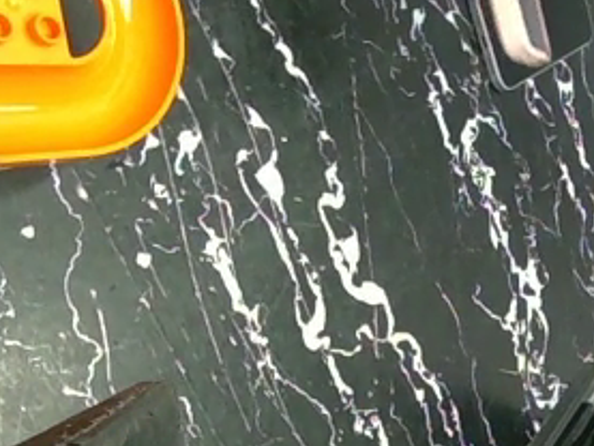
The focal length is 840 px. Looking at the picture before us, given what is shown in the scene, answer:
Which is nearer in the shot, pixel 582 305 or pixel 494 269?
pixel 494 269

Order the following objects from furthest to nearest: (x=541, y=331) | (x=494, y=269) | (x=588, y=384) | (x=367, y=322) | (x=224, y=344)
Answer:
(x=588, y=384) > (x=541, y=331) > (x=494, y=269) > (x=367, y=322) > (x=224, y=344)

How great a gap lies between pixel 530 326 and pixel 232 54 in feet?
0.946

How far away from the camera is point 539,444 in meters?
0.560

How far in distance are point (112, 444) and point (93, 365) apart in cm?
22.0

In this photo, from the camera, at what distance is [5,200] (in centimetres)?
31.9

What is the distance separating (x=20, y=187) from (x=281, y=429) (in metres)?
0.160

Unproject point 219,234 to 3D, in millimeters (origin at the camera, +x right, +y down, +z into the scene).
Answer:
(-33, 6, 384)

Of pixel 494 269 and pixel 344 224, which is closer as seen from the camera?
pixel 344 224

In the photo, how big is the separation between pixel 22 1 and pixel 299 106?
16.9cm

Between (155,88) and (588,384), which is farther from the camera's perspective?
(588,384)

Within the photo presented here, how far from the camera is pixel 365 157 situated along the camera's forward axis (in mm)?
456

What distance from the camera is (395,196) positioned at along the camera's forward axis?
0.471 m

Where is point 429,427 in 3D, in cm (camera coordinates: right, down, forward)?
(7.7, 11.9, 47.6)

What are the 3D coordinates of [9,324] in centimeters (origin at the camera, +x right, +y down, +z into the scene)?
(-10.1, 3.7, 31.5)

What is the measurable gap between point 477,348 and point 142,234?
24.6cm

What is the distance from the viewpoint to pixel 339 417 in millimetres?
424

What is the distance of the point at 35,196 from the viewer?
32.7 cm

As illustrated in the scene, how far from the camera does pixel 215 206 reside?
1.258 feet

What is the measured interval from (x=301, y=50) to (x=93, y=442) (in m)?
0.335

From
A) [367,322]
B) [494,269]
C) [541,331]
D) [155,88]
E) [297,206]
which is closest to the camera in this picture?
[155,88]

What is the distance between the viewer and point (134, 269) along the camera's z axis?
35.2 centimetres

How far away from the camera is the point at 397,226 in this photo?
1.543 ft
